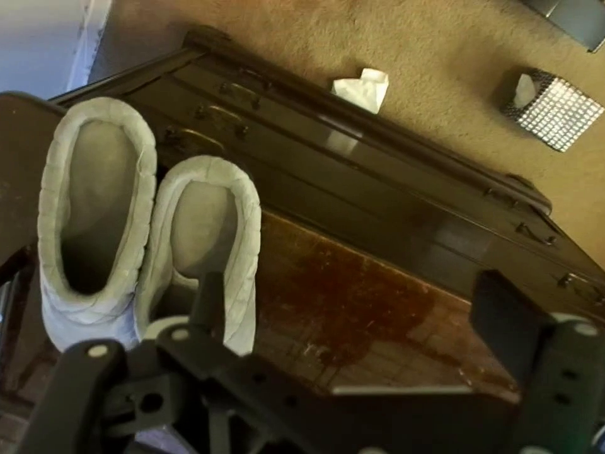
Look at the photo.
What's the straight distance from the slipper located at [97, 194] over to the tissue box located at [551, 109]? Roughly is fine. 0.96 m.
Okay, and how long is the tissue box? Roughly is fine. 0.17 m.
